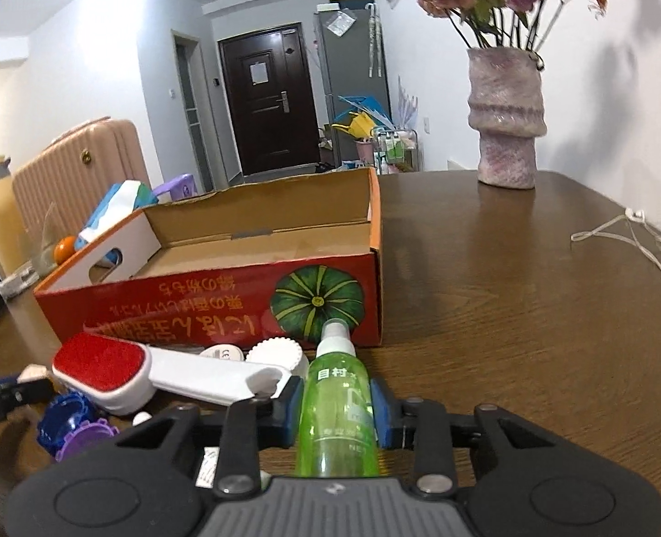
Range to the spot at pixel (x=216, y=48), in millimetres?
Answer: 3891
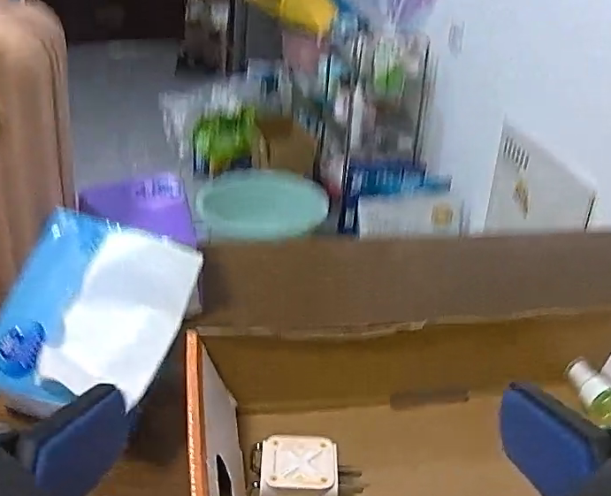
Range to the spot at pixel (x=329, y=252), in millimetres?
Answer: 632
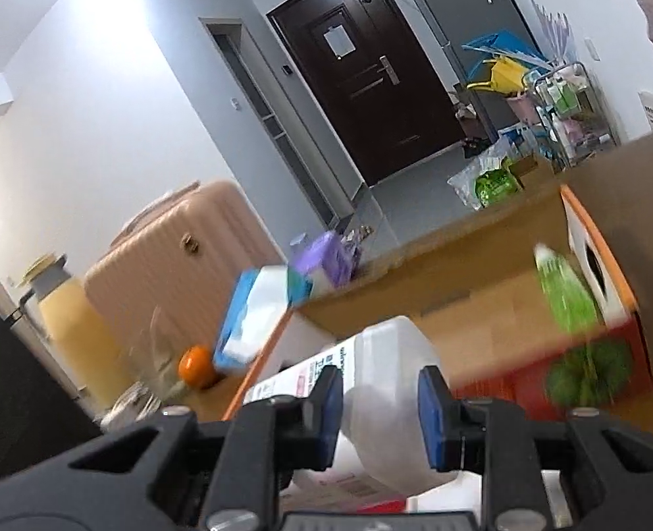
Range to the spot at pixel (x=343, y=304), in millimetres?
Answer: 537
